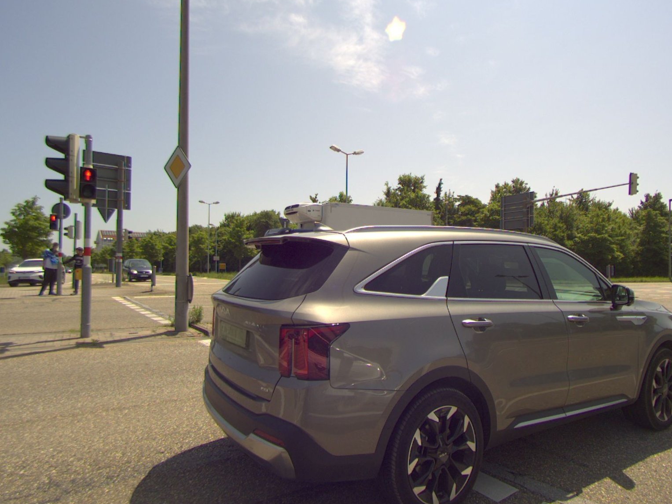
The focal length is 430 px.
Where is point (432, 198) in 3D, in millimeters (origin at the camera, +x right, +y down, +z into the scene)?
(13402, -7138, 59803)

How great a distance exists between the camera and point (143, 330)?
8.26 meters

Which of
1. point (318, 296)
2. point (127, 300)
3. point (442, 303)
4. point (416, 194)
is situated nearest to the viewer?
point (318, 296)

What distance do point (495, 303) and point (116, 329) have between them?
7563 mm

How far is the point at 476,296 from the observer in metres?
2.76

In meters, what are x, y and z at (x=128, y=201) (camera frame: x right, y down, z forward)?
(-11.07, -2.56, 23.34)

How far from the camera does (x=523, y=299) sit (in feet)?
10.0

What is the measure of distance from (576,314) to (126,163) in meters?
24.3

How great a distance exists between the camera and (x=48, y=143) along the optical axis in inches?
307

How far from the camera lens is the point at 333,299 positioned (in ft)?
7.50

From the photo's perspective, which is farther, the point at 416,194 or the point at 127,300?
the point at 416,194

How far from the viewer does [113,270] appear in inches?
878

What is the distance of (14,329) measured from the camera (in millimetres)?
8183

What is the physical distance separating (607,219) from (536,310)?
178 ft

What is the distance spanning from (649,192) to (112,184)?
7311 centimetres

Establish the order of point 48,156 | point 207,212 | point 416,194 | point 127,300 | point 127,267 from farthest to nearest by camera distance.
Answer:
point 416,194
point 207,212
point 127,267
point 127,300
point 48,156

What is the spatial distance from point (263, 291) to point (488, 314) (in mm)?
1487

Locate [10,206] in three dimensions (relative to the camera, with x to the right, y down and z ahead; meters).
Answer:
(-26.18, -3.52, 35.31)

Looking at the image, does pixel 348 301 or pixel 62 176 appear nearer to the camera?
pixel 348 301

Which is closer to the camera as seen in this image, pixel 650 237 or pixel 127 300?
pixel 127 300

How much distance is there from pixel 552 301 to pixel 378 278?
1647mm

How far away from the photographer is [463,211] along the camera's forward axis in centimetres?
5606

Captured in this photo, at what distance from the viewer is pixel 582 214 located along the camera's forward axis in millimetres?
49631
